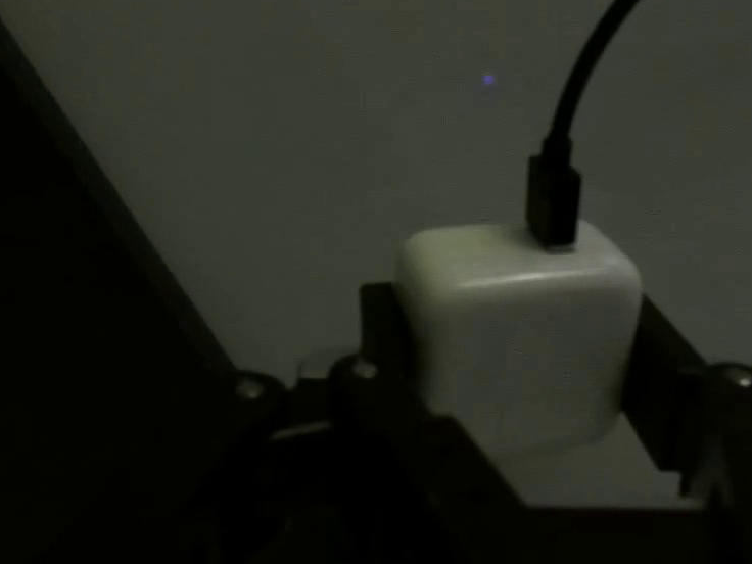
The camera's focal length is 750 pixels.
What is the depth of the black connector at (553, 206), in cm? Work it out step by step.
True span ≈ 2.1 cm
Opposite edges: (553, 140), (553, 246)
Apparent span = 246 - 140 = 106 px
Depth = focal length × true span / apparent span = 750 × 2.1 / 106 = 14.9 cm
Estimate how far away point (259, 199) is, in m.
0.22
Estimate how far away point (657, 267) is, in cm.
19.8
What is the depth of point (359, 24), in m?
0.20
